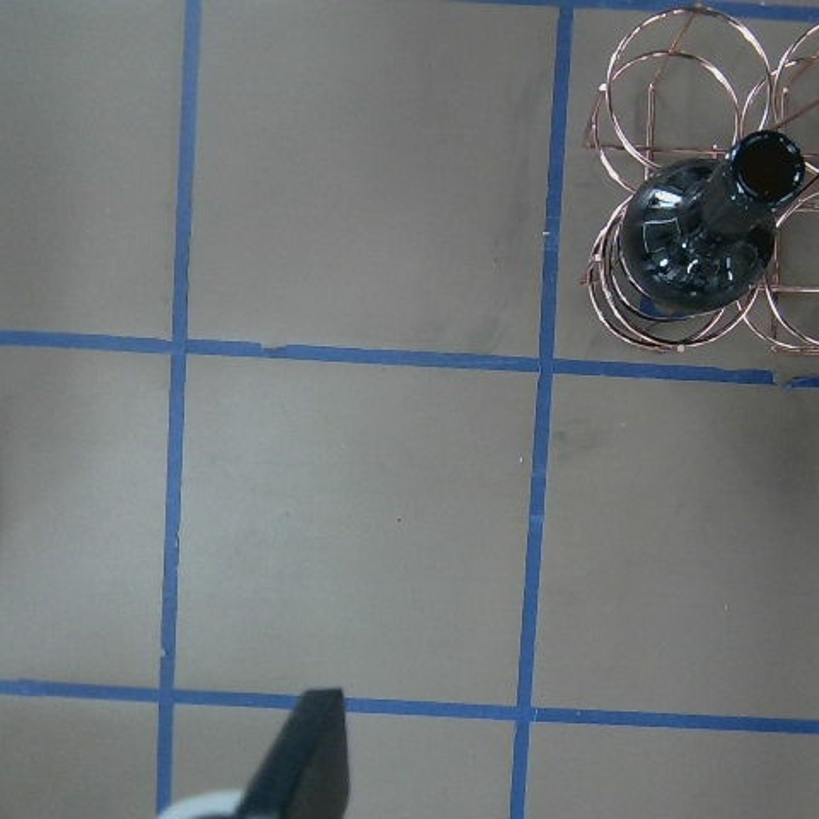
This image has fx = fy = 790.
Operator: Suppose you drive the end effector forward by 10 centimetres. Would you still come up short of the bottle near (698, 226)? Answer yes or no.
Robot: yes
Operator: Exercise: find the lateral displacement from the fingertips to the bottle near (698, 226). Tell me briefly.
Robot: 6.2 centimetres right.
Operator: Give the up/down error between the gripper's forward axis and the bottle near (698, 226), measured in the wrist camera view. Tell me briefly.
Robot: Around 12.0 centimetres up, I think.
